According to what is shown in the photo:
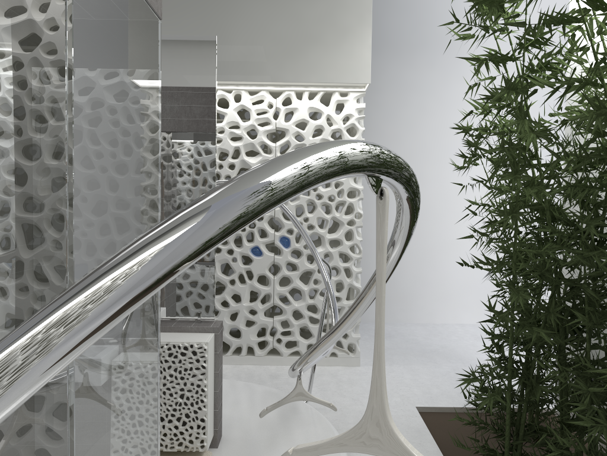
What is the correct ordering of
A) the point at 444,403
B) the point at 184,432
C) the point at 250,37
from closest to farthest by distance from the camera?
1. the point at 184,432
2. the point at 444,403
3. the point at 250,37

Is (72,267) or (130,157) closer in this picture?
(72,267)

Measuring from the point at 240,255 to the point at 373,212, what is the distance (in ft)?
9.58

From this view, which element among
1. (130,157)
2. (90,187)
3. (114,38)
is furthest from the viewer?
(130,157)

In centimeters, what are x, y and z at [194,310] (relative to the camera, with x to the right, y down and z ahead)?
(-77, 58, 372)

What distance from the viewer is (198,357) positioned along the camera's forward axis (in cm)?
334

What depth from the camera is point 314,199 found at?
19.5ft

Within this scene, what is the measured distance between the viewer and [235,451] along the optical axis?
11.8ft

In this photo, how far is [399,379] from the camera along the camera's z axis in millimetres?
5611

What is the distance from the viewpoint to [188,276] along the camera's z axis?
371 centimetres

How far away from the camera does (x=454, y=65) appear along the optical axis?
812 centimetres

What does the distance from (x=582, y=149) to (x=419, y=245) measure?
5.85 meters

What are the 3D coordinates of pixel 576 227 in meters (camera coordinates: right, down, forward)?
(1.66, 0.00, 3.19)

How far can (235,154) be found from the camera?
7.04 meters

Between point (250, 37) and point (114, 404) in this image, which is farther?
point (250, 37)

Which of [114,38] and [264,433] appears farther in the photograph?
[264,433]

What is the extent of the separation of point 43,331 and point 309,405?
423 centimetres

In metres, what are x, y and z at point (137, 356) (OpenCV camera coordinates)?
(-0.57, 0.44, 1.79)

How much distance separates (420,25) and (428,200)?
2690 mm

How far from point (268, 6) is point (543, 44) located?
133 inches

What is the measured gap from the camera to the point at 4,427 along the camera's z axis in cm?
130

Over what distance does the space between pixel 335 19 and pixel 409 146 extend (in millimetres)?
3149

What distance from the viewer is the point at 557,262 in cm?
320
